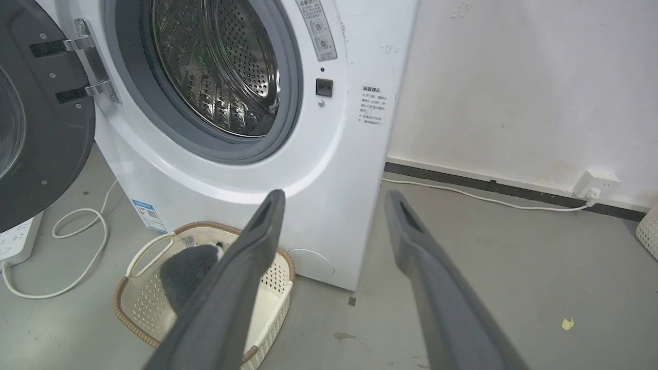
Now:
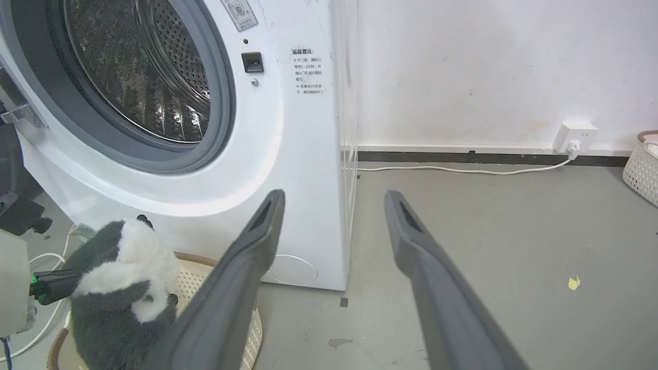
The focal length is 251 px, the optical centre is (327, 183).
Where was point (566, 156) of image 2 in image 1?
[584, 202]
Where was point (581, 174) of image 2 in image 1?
[596, 221]
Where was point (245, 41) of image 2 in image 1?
[322, 69]
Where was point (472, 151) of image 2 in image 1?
[493, 180]
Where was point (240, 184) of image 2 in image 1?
[285, 183]
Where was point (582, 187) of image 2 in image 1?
[594, 234]
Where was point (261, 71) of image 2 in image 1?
[329, 95]
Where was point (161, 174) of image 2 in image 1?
[215, 161]
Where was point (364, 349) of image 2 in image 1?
[365, 347]
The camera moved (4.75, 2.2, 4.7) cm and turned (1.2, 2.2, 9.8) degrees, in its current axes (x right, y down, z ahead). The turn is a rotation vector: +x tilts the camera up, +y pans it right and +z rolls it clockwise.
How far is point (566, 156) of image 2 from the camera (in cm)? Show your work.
In image 1: (584, 202)
Lens distortion: too large to triangulate
Depth ≈ 79.4 cm
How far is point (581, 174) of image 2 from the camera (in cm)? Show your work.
In image 1: (596, 221)
Lens distortion: too large to triangulate
Depth ≈ 79.4 cm
